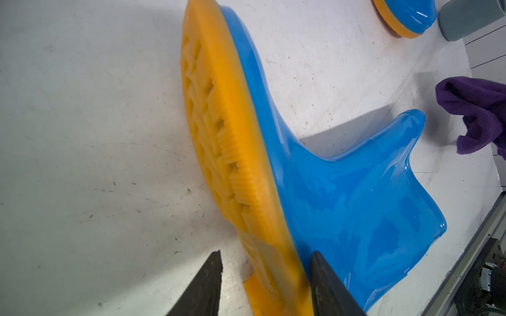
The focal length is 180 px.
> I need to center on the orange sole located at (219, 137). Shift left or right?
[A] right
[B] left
[B] left
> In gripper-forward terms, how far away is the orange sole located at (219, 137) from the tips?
8 millimetres
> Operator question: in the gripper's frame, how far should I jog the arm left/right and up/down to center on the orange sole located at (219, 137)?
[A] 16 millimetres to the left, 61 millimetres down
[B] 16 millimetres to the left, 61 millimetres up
[B] 16 millimetres to the left, 61 millimetres up
